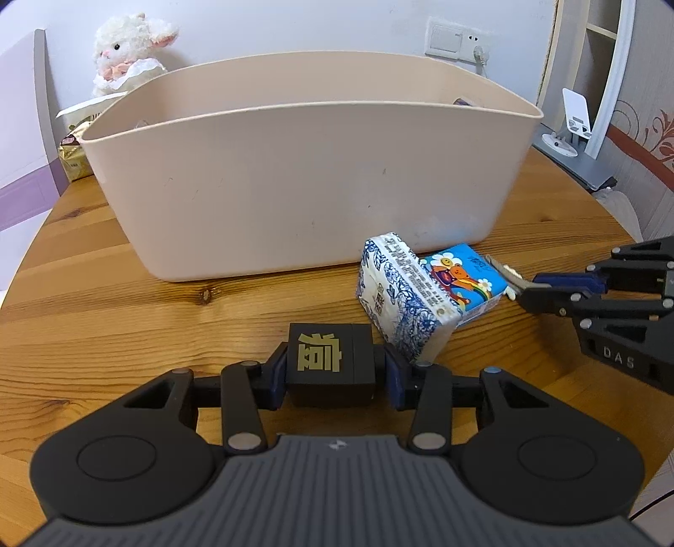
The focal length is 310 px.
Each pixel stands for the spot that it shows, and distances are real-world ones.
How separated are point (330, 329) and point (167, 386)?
0.08 m

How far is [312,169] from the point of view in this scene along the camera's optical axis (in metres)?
0.14

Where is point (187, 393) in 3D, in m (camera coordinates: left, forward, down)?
(0.045, 0.081, 0.034)

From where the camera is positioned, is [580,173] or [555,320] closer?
[555,320]

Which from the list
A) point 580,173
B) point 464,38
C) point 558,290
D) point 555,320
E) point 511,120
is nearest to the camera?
point 511,120

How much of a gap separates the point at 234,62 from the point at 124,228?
8.09 inches

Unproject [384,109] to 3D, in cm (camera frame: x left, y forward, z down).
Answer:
(-2.1, 12.5, -7.4)

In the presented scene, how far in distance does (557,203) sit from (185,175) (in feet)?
1.26

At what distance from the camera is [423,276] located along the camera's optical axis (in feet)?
0.51

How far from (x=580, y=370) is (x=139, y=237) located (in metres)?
0.30

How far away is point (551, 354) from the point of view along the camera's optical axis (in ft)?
0.57

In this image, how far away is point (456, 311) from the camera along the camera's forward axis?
0.14m

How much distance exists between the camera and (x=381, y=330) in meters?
0.18

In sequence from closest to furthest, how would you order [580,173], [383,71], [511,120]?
[511,120] → [383,71] → [580,173]

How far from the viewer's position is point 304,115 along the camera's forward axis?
0.396ft

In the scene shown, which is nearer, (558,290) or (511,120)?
(511,120)

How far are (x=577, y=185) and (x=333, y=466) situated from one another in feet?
1.63

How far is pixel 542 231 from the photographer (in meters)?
0.27

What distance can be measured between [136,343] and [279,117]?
0.16 metres

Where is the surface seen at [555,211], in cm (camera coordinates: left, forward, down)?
(-25.1, 29.5, -7.6)

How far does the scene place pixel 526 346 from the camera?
180 mm

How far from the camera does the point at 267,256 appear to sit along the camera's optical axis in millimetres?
190
